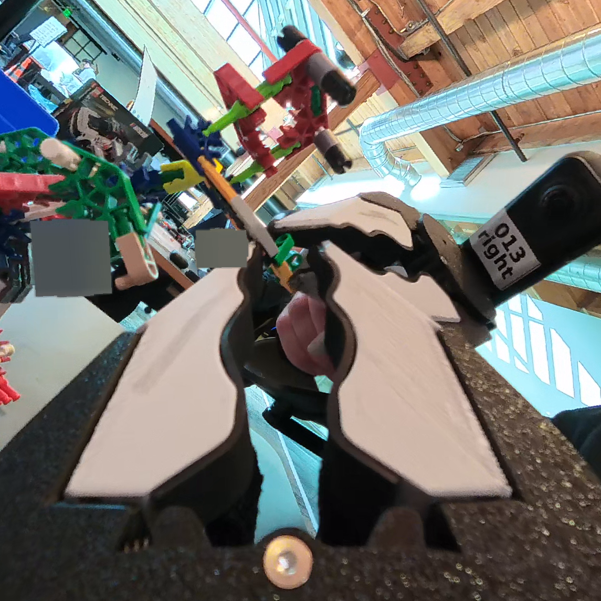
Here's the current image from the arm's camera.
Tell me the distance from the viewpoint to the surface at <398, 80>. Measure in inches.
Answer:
By my estimate, the surface at <398, 80> is 154.3 inches from the camera.
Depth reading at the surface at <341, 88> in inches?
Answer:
From the lens, the surface at <341, 88> is about 5.6 inches away.
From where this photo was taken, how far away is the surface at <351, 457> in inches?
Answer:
From the lens, the surface at <351, 457> is about 2.7 inches away.
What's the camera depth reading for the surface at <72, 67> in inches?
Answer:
From the lens, the surface at <72, 67> is about 186.0 inches away.
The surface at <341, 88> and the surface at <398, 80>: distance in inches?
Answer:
The surface at <341, 88> and the surface at <398, 80> sit about 171.9 inches from each other.
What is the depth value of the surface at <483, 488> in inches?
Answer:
The picture puts the surface at <483, 488> at a depth of 2.5 inches.
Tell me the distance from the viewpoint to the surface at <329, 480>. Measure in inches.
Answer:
Along the camera's viewing axis, the surface at <329, 480> is 3.1 inches out.
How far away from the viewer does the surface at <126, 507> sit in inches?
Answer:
The picture puts the surface at <126, 507> at a depth of 2.4 inches.
